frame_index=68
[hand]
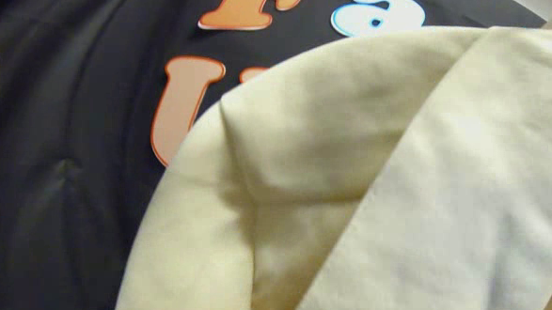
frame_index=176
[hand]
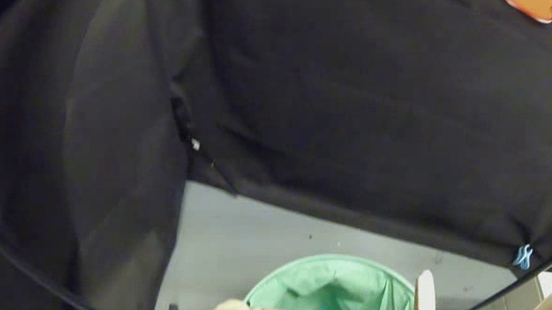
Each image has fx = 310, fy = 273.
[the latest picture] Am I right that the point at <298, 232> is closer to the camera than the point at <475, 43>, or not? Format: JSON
{"estimate": false}
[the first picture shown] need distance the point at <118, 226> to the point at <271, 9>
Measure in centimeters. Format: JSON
{"estimate_cm": 74.0}
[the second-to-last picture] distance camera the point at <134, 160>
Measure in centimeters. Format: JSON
{"estimate_cm": 72.3}
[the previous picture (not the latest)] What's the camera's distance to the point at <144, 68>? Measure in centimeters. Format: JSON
{"estimate_cm": 71.2}
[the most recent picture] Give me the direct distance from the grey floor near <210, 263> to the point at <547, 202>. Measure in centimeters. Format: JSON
{"estimate_cm": 116.4}
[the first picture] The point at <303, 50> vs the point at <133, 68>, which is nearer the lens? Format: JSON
{"estimate": "point at <303, 50>"}
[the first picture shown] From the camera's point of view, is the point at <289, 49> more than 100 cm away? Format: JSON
{"estimate": false}
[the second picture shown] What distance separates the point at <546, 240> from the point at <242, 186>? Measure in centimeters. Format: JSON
{"estimate_cm": 117.9}
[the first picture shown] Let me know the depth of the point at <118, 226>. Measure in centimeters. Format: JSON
{"estimate_cm": 76.9}
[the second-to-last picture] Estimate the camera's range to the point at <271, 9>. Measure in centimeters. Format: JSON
{"estimate_cm": 65.3}
